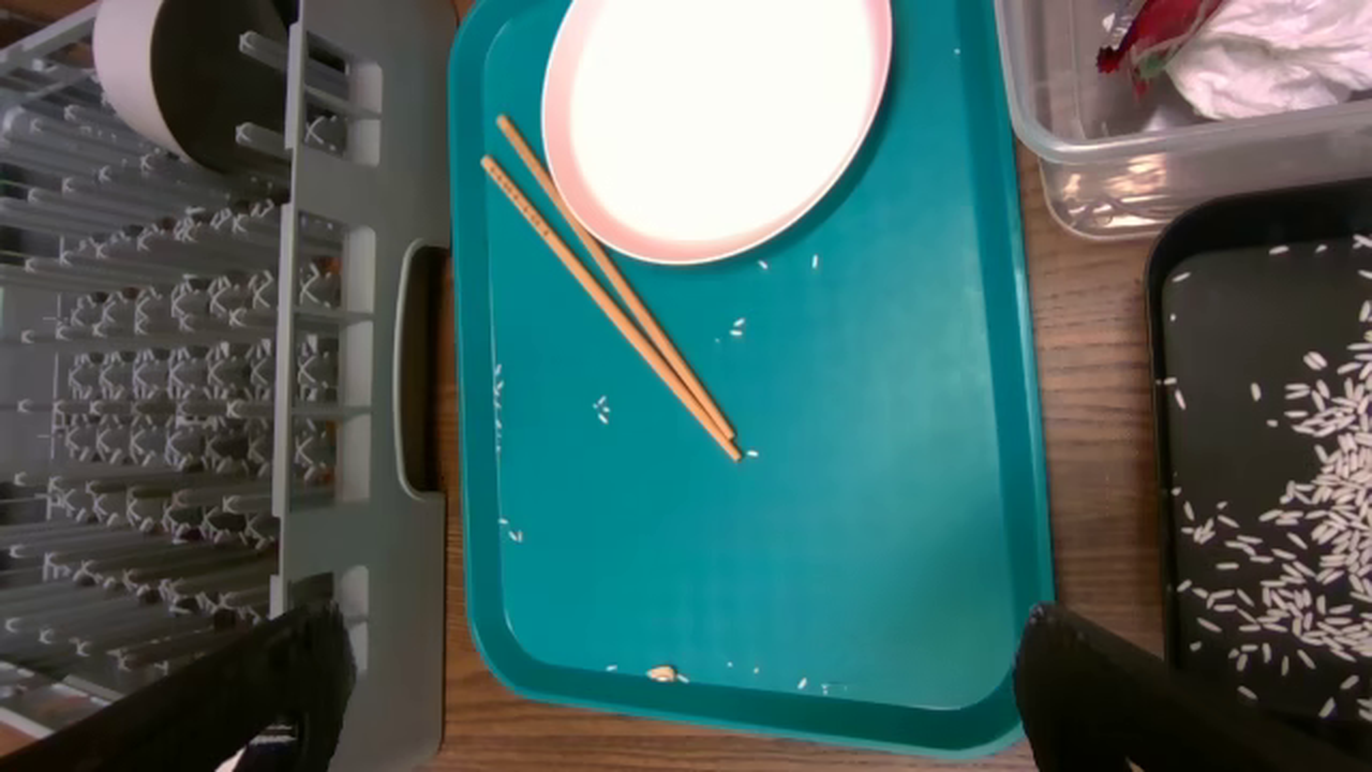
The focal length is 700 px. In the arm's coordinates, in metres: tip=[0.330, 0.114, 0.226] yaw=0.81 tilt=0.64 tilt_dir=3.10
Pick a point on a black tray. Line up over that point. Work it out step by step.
Black tray: at (1265, 307)
Spot straight below the gripper: (916, 484)
Gap right in the image ~ 0.122 m
Gap up in the image ~ 0.071 m
Image right, in the arm's axes = (cos(yaw), sin(yaw)) = (cos(0.81), sin(0.81)) = (0.689, 0.724)
Image up, in the arm's axes = (-sin(yaw), cos(yaw)) = (-0.724, 0.689)
Move = gap right * image right + gap up * image up = 0.122 * (0.689, 0.724) + 0.071 * (-0.724, 0.689) = (0.033, 0.137) m
New position = tip + move = (0.330, 0.114) + (0.033, 0.137) = (0.363, 0.251) m
Distance to move = sqrt(0.033**2 + 0.137**2) = 0.141 m
Lined up before the move (within 0.02 m)? 0.141 >= 0.02, so no
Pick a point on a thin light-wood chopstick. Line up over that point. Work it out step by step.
Thin light-wood chopstick: at (502, 181)
Spot straight below the gripper: (916, 484)
Gap right in the image ~ -0.234 m
Gap up in the image ~ 0.168 m
Image right, in the arm's axes = (cos(yaw), sin(yaw)) = (cos(0.81), sin(0.81)) = (0.689, 0.724)
Image up, in the arm's axes = (-sin(yaw), cos(yaw)) = (-0.724, 0.689)
Move = gap right * image right + gap up * image up = -0.234 * (0.689, 0.724) + 0.168 * (-0.724, 0.689) = (-0.283, -0.054) m
New position = tip + move = (0.330, 0.114) + (-0.283, -0.054) = (0.047, 0.060) m
Distance to move = sqrt((-0.283)**2 + (-0.054)**2) = 0.288 m
Lined up before the move (within 0.02 m)? 0.288 >= 0.02, so no
